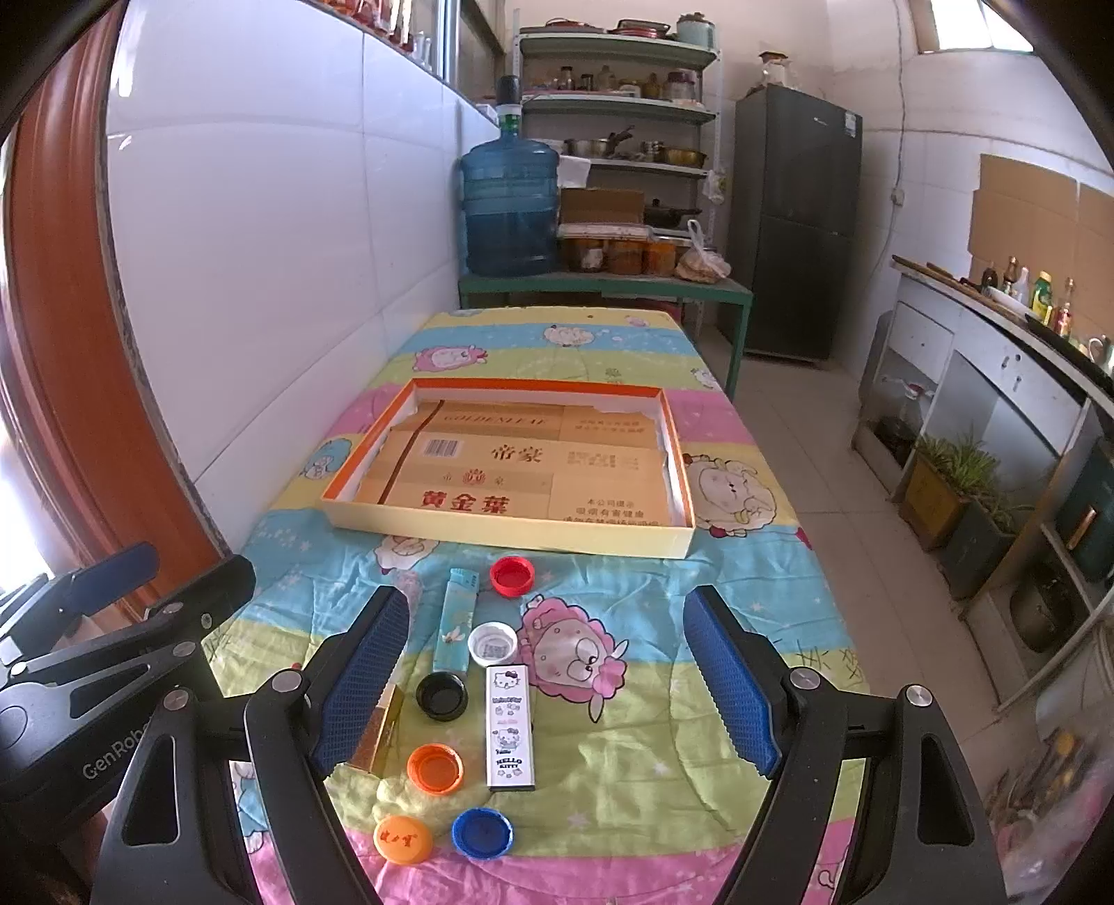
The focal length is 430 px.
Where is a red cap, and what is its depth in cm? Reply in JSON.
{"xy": [512, 576], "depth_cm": 30.6}
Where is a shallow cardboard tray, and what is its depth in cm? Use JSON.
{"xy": [502, 533], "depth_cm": 31.7}
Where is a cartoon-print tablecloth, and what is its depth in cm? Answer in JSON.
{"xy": [732, 578], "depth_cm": 30.1}
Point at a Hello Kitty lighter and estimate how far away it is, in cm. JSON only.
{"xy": [511, 728], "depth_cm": 20.6}
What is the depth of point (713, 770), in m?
0.19
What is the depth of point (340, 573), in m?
0.30
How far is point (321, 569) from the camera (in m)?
0.30
